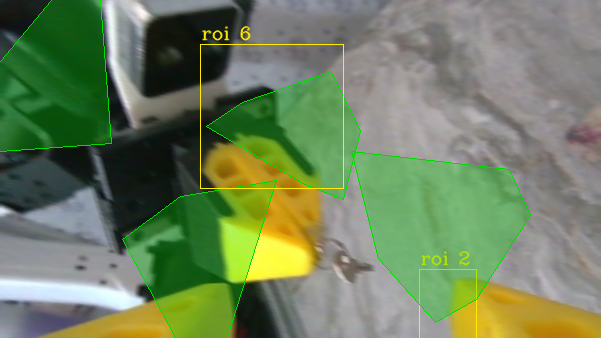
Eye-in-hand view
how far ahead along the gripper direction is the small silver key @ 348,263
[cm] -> approx. 6.0 cm
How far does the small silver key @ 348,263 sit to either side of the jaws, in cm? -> 0.4 cm to the right
